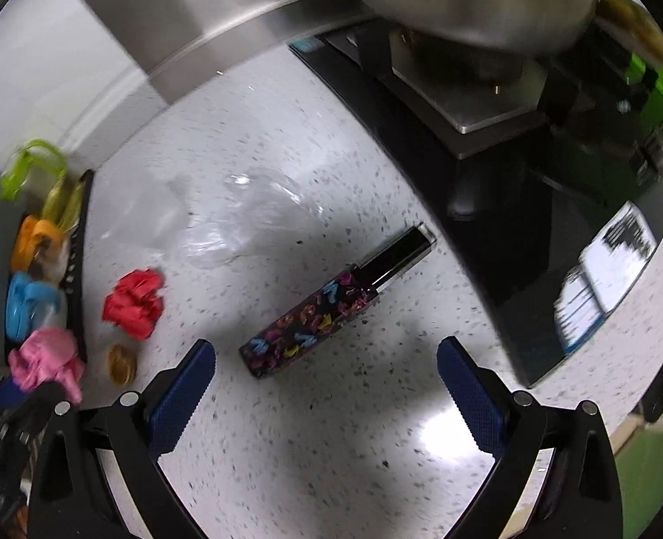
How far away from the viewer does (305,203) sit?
7.46 inches

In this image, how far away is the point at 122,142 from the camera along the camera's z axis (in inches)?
11.43

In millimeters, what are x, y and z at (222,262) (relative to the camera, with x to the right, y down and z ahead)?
(-78, -5, 188)

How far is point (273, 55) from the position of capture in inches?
10.56

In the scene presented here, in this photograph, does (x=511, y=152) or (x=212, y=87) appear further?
(x=212, y=87)

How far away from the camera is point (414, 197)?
173 millimetres

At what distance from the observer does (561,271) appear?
130 millimetres

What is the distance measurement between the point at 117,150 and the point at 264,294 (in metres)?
0.364

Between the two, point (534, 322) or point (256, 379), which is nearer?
point (534, 322)

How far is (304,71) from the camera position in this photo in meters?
0.241

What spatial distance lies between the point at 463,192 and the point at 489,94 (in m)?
0.110

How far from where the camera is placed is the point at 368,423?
0.140 metres

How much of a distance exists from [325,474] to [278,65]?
389 millimetres

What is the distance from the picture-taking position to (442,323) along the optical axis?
0.485 feet

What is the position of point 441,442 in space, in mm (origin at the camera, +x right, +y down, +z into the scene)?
(64, 100, 127)

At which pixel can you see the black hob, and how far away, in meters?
(526,244), 0.141 meters

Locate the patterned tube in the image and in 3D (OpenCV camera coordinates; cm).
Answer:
(337,301), at (0.3, 1.7, 14.1)

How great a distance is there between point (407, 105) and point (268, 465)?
0.276 metres

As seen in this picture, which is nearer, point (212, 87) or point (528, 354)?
point (528, 354)
